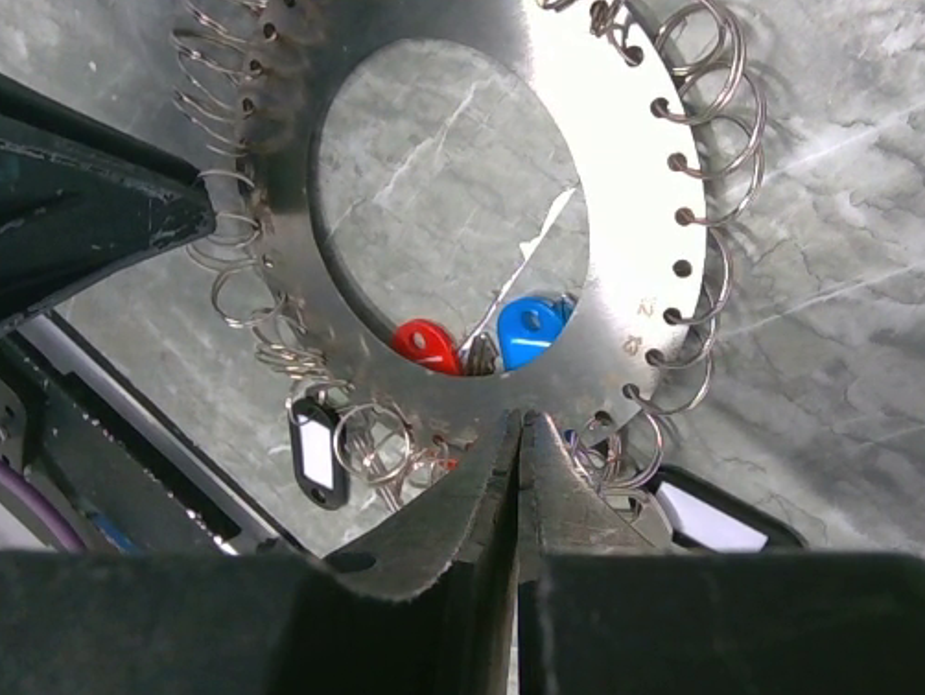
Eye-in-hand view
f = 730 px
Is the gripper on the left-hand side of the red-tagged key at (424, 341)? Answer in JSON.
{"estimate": false}
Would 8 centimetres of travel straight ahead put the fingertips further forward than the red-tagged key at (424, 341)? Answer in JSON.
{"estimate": true}
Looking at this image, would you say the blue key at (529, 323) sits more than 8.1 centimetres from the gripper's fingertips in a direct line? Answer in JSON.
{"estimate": false}
